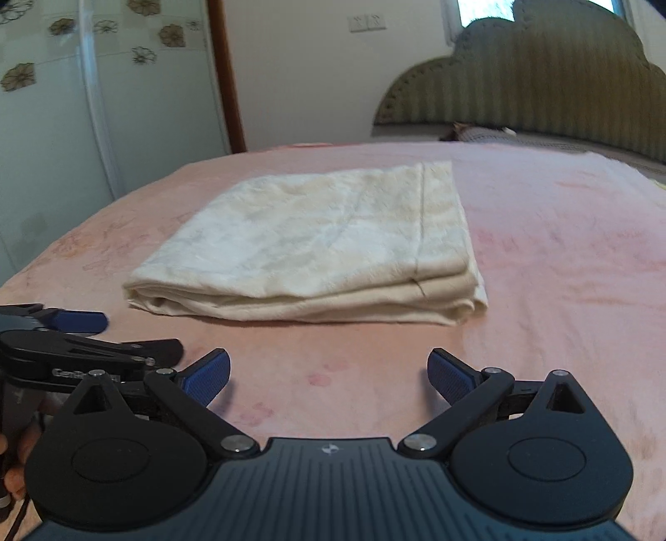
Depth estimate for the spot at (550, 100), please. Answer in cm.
108 centimeters.
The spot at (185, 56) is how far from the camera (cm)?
119 centimeters.
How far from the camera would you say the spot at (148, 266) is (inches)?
9 inches.
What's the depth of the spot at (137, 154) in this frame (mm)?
1052 millimeters.
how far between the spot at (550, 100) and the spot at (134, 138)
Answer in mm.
1960 millimeters.
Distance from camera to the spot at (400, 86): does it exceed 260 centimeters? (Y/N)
N.
